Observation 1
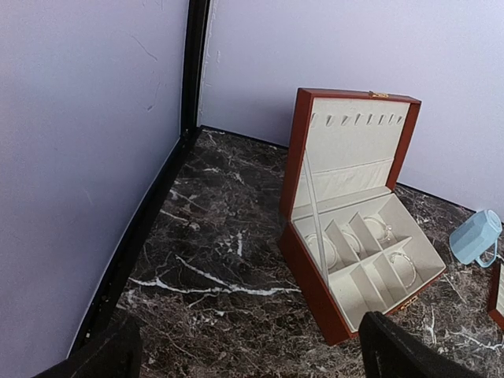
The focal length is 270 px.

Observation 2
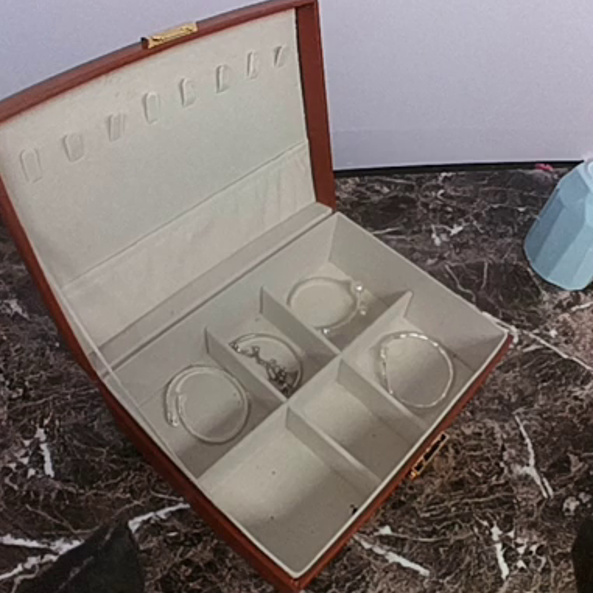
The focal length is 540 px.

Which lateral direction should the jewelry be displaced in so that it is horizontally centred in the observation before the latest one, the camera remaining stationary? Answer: left
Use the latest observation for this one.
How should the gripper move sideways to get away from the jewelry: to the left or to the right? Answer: left
